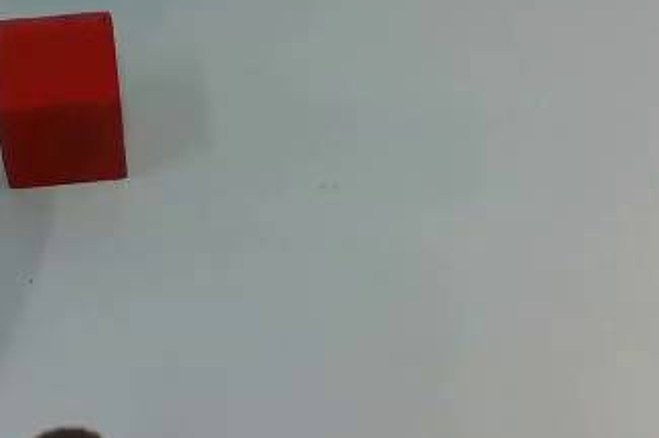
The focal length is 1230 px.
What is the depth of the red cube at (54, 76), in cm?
48.9
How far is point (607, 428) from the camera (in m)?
0.42
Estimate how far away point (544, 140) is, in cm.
50.2
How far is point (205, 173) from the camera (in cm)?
49.8
